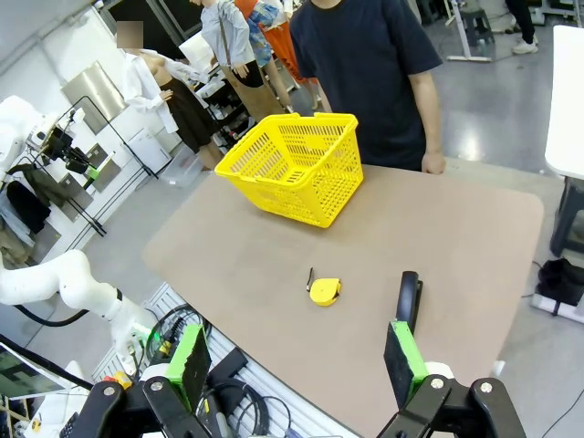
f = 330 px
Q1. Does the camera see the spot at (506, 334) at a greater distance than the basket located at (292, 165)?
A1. No.

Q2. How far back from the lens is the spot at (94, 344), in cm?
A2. Approx. 250.5 centimeters.

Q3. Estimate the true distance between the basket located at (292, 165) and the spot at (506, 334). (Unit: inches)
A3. Approx. 30.9 inches.

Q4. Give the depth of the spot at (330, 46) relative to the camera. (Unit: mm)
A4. Approx. 862 millimeters.

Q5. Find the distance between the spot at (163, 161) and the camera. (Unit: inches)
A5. Approx. 168.5 inches.

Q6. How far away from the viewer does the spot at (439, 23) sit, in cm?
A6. Approx. 368.3 centimeters.

